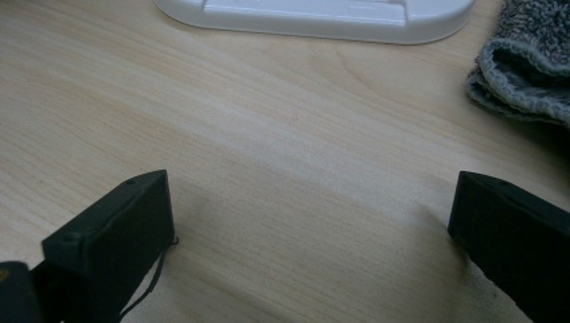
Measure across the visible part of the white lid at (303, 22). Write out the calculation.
Real span ≈ 13.6 cm
Opposite edges: (182, 22), (465, 22)
Span in the image = 465 - 182 = 283 px
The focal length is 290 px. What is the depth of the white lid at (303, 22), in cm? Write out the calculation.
Depth = focal length · real span / span in the image = 290 · 13.6 / 283 = 13.9 cm
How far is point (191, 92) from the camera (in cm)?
12.5
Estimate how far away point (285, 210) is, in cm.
10.1
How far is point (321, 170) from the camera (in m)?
0.108
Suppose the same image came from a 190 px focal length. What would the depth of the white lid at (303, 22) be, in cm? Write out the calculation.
Depth = focal length · real span / span in the image = 190 · 13.6 / 283 = 9.1 cm
